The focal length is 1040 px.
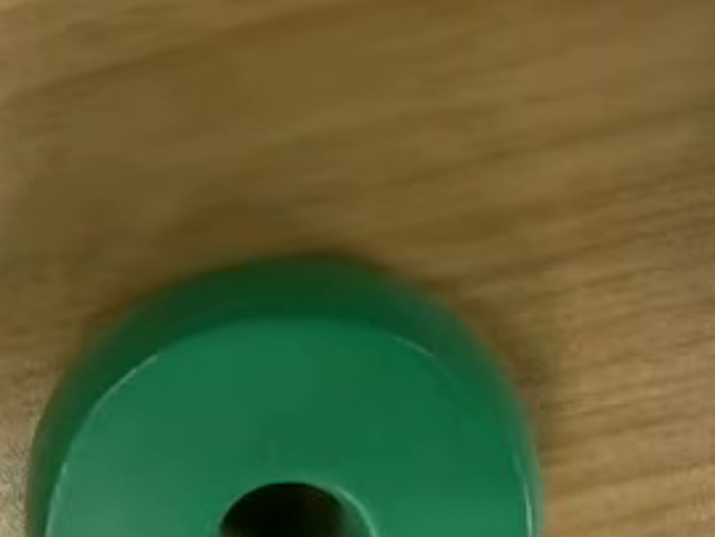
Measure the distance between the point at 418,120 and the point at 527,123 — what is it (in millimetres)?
13

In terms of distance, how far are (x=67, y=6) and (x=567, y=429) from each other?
81 mm

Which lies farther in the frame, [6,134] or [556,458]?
[556,458]

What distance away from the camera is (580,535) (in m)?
0.140

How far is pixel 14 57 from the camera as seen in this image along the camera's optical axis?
0.113 meters

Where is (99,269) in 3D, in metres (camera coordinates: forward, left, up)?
(0.121, 0.031, 0.000)

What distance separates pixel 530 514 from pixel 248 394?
0.034 m

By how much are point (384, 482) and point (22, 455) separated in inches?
1.84

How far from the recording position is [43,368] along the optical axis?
0.124m

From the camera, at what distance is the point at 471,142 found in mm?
124

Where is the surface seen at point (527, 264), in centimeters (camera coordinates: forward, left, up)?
(12.9, -2.0, 0.1)

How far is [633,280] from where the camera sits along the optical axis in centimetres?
13.2

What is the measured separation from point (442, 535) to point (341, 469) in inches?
0.54

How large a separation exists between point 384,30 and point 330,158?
0.052ft

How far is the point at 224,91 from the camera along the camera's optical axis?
0.387 feet

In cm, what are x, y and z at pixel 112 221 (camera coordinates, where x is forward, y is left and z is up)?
(12.0, 2.9, 0.6)

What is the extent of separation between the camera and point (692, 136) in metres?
0.128

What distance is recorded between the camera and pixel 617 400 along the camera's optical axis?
136 millimetres

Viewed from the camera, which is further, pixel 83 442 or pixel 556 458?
pixel 556 458

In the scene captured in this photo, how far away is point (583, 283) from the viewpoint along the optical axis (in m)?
0.131
